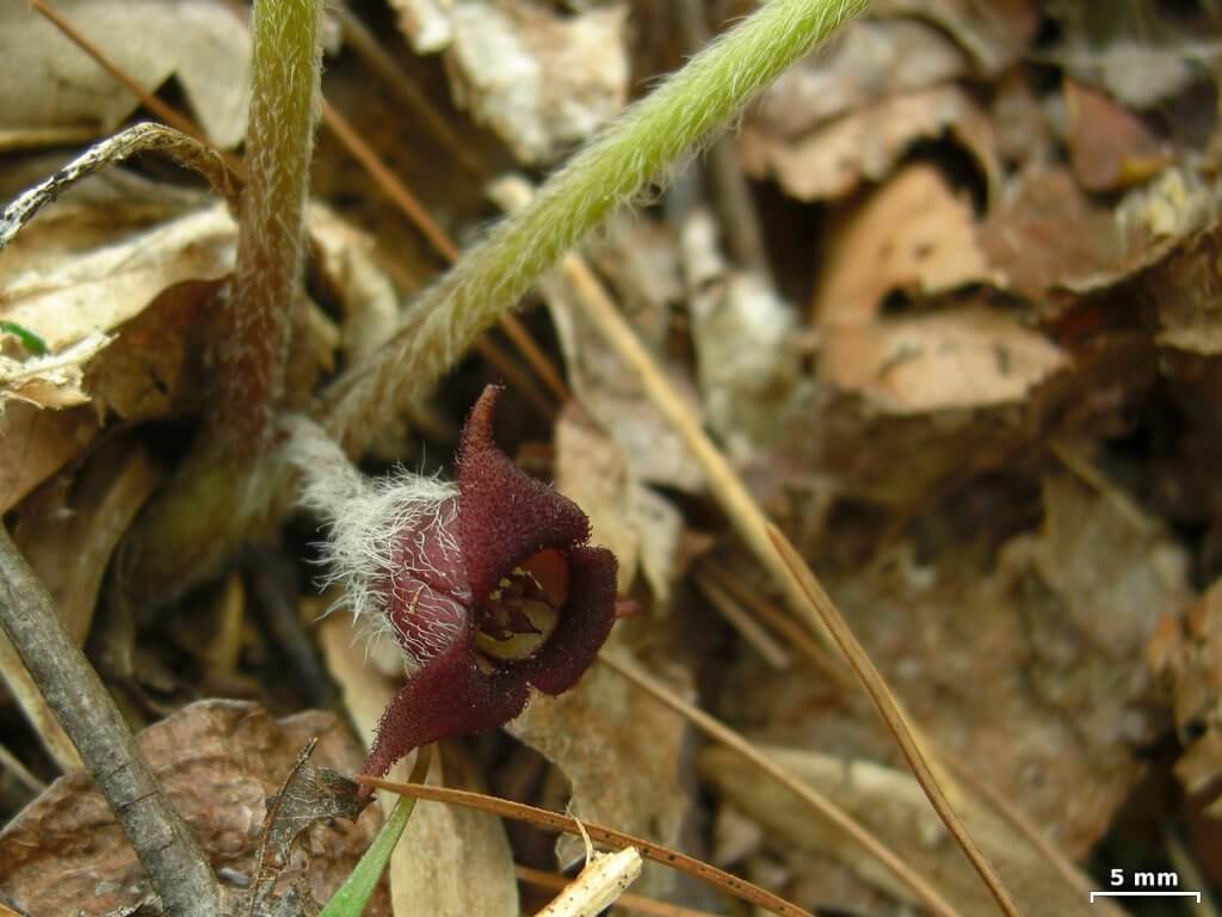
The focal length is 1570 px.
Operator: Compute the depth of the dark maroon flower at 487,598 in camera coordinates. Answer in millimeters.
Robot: 70
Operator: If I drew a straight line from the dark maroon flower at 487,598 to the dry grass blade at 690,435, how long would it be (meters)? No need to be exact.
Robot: 0.02
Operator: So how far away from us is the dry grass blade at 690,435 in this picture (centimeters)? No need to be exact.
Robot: 9
